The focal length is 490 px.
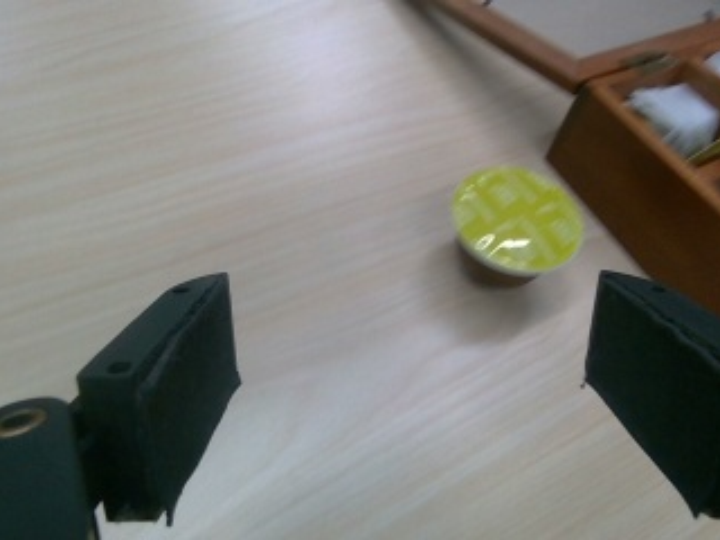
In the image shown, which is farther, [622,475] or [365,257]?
[365,257]

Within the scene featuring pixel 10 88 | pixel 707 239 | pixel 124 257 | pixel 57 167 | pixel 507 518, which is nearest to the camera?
pixel 507 518

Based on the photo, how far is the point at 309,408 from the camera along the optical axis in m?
0.186

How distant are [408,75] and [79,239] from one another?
20.1 centimetres

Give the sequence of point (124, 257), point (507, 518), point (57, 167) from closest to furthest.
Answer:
point (507, 518)
point (124, 257)
point (57, 167)

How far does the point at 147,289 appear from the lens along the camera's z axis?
0.679 ft

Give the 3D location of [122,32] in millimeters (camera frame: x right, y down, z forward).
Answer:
(-144, -144, 296)

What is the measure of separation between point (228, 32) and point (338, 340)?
0.713 ft

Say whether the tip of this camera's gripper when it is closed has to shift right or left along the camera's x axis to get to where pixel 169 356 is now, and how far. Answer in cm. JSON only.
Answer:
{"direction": "left", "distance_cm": 3.8}

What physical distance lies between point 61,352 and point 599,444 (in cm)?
21.1

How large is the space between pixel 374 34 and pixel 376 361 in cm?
22.2

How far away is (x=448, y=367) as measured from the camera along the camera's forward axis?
0.650ft

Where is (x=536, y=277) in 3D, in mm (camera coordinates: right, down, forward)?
(81, 4, 223)

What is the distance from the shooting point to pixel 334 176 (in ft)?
0.810

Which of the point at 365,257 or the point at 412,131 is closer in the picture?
the point at 365,257

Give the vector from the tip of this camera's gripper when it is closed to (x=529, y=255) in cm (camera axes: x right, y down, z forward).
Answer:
(5.4, -1.3, 7.1)

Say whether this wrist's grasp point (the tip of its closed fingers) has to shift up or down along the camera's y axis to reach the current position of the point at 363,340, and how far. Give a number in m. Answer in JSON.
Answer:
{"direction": "down", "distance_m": 0.022}

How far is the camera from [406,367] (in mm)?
197

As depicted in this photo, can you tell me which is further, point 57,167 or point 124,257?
point 57,167

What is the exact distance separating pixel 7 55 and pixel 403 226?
0.246 metres

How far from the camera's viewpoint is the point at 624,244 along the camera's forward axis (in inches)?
9.12

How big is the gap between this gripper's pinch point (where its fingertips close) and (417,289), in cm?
10.4

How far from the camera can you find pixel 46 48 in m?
0.282

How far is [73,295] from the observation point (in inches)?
7.98

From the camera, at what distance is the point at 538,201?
0.199 metres

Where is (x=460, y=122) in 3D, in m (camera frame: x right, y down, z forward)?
(0.057, -0.083, 0.275)

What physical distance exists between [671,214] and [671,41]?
108 mm
